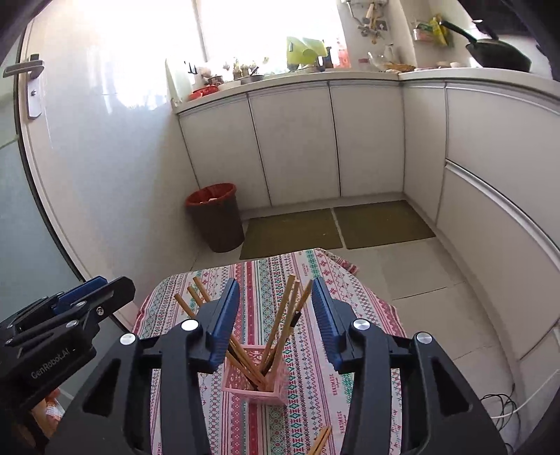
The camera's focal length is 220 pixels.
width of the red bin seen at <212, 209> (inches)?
It measures about 9.1 inches.
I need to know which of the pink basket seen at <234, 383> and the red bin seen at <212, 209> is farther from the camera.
I think the red bin.
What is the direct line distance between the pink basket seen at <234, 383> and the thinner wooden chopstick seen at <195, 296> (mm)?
Just about 137 millimeters.
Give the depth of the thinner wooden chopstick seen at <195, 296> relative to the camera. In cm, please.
Depth: 27.0 centimeters.
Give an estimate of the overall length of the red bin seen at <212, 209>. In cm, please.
About 36.6 centimeters, I think.
